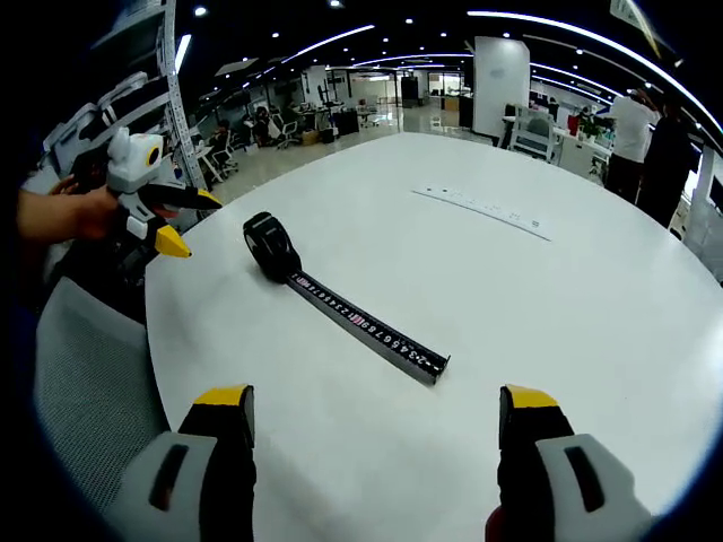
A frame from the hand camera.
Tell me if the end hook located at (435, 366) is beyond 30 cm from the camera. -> No
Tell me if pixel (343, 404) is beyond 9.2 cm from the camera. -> Yes
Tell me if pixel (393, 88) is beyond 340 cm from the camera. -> Yes
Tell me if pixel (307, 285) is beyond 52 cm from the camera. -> No
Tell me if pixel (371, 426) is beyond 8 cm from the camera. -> Yes
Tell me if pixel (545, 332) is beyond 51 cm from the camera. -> No
